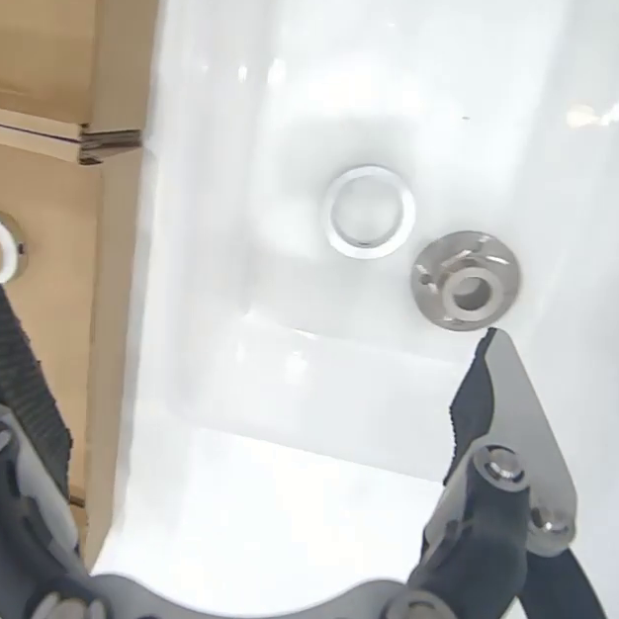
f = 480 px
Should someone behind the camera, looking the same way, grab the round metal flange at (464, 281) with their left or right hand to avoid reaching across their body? Right.
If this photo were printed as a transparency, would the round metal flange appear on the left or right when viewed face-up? Right.
